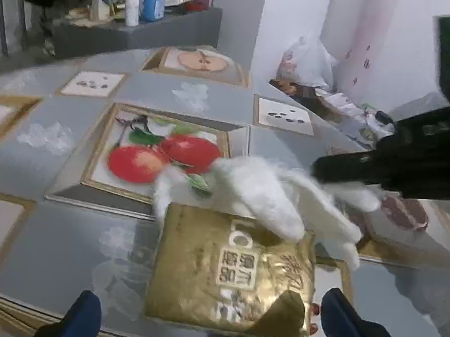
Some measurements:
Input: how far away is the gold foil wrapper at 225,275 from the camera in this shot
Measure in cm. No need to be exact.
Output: ~13 centimetres
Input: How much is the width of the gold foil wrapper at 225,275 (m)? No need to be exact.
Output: ~0.07 metres
